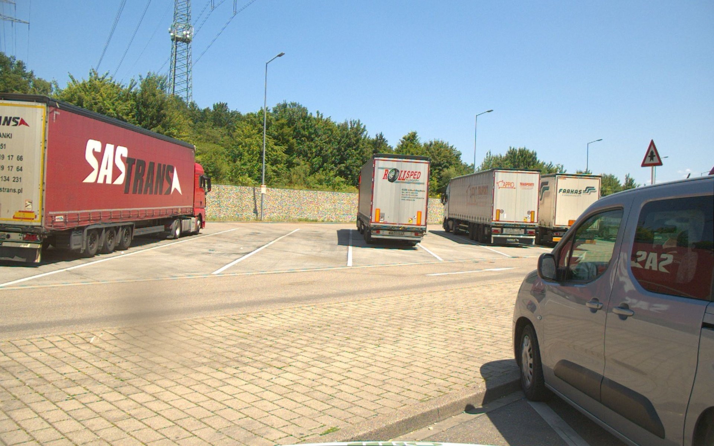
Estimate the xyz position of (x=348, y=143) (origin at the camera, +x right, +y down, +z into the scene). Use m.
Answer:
(-1.42, -7.27, 60.36)

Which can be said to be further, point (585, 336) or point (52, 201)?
point (52, 201)

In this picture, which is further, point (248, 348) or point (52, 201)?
point (52, 201)

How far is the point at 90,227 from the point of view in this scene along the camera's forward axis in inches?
682

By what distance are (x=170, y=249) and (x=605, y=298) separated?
19.3 meters

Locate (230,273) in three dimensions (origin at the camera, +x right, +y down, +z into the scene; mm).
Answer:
(-3483, 1360, 15836)

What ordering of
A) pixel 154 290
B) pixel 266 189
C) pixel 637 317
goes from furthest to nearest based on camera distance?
pixel 266 189 > pixel 154 290 > pixel 637 317

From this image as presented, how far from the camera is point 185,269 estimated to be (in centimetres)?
1610

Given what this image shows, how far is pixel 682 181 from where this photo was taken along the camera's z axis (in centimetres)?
341

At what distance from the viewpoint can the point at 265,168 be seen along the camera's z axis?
170 feet

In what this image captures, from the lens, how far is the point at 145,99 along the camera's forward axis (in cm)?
4379

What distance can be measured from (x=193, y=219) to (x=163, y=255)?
911cm

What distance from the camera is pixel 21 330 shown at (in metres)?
7.44

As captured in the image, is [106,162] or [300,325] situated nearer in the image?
[300,325]

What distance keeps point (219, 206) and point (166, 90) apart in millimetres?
9857

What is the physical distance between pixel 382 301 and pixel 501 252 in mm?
18915

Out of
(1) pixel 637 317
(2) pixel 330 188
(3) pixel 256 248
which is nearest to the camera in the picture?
(1) pixel 637 317

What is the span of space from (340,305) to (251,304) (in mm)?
1771

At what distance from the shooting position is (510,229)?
32436 millimetres

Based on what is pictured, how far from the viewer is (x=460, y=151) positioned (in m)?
73.6

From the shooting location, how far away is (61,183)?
15394 millimetres

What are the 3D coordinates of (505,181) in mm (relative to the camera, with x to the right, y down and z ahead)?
(7614, -1905, 32081)

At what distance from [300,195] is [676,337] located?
49.3 m
